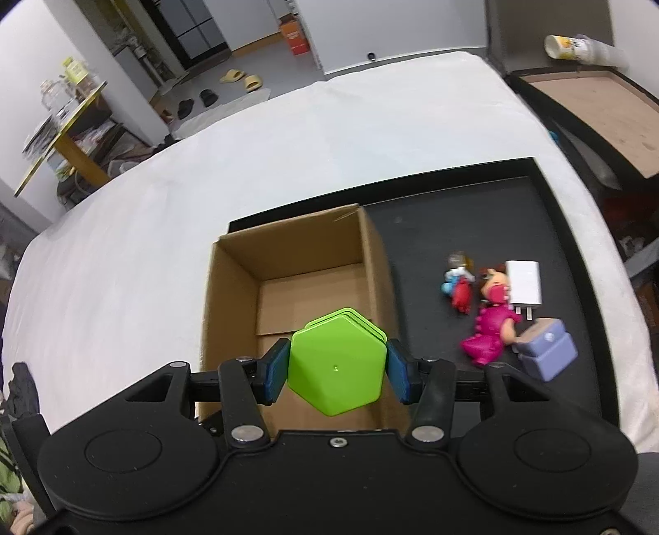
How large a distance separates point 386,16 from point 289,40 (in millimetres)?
819

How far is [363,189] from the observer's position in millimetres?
336

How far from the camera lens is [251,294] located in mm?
308

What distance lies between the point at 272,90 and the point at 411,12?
2.783 feet

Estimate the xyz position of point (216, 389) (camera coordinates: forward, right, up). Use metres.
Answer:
(0.085, -0.038, -0.036)

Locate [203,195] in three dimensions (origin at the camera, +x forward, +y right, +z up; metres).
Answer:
(0.480, -0.231, 0.131)

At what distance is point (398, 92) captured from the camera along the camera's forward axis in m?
0.46

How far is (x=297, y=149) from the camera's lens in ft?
1.50

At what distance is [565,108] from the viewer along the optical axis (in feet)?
1.08

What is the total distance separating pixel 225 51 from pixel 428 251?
2.97m

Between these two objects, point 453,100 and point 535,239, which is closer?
point 535,239

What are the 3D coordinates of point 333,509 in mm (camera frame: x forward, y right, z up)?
(38, -1, -37)

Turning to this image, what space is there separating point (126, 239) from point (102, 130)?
4.014 ft

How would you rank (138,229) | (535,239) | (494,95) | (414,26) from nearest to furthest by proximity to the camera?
(535,239)
(494,95)
(138,229)
(414,26)

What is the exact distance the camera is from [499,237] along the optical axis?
0.960 ft

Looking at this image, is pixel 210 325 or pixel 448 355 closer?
pixel 210 325

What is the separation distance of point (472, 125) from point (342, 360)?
0.41 meters

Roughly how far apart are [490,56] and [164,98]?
8.098 ft

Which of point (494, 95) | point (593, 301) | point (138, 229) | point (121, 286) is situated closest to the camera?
point (593, 301)

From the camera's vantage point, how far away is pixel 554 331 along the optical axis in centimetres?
20.3

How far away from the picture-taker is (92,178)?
0.84m

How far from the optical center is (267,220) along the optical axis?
1.213ft

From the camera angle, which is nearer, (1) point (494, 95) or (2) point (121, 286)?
(1) point (494, 95)
